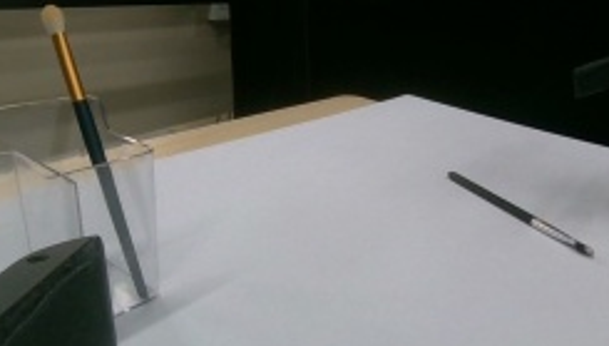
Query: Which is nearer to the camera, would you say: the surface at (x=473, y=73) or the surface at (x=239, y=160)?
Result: The surface at (x=239, y=160)
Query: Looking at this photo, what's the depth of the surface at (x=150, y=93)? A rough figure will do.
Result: Approximately 185 cm
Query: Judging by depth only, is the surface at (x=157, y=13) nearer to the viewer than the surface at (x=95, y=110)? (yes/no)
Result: No
